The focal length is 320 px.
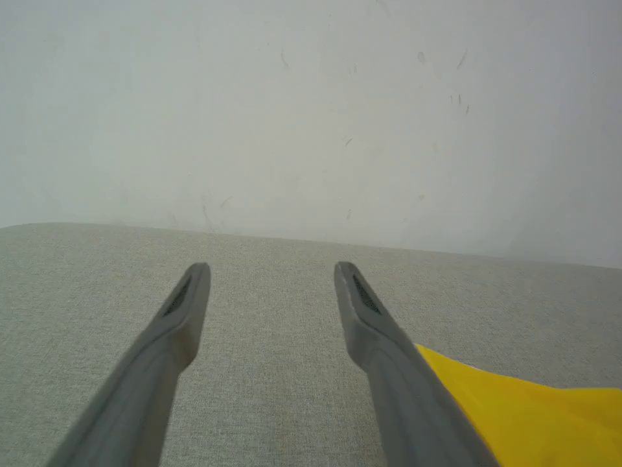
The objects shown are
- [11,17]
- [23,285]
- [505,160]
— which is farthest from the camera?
[505,160]

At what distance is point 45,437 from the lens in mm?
174

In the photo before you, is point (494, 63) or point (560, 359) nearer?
point (560, 359)

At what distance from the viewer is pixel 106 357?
0.227 metres

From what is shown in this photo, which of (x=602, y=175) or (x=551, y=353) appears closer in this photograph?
(x=551, y=353)

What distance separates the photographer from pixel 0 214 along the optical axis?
0.541 m

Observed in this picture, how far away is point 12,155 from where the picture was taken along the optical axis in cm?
49.3

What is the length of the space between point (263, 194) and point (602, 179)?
63.1 centimetres

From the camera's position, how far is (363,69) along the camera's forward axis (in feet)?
1.595

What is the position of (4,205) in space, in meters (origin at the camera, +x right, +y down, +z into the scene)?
(-0.568, -0.052, 0.534)

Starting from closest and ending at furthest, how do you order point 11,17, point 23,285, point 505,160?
point 23,285
point 11,17
point 505,160

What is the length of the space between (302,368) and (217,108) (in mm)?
414

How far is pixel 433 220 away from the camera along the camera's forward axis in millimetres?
627

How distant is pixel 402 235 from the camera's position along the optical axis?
0.639 meters

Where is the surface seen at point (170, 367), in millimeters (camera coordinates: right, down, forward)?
(-33, 31, 73)

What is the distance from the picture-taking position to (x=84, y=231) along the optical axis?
40.6cm

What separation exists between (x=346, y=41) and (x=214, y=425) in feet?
1.623

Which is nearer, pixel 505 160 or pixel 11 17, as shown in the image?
pixel 11 17

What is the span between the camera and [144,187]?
0.545 metres

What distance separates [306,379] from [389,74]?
45.1 centimetres

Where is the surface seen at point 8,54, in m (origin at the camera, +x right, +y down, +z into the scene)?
(-0.453, -0.270, 0.421)

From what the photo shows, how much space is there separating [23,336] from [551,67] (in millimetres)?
748

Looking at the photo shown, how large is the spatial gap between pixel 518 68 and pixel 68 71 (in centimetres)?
69.2
